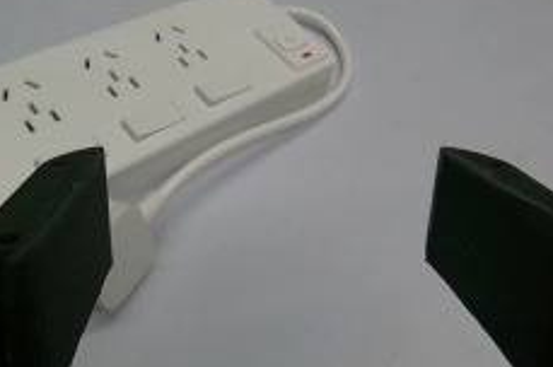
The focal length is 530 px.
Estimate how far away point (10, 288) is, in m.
0.070
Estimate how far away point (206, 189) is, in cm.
26.5
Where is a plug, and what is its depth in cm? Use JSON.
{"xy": [136, 247], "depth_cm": 21.9}
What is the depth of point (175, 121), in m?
0.254
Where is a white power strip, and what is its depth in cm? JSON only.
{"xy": [155, 88], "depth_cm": 26.5}
